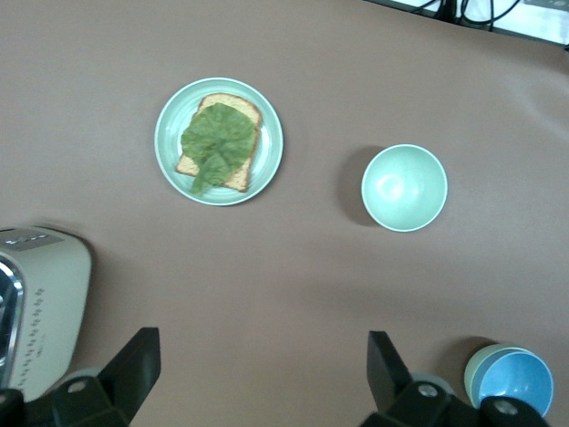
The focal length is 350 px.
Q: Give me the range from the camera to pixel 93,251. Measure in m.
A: About 0.582 m
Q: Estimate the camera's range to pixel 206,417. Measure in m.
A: About 0.604 m
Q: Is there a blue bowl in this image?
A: Yes
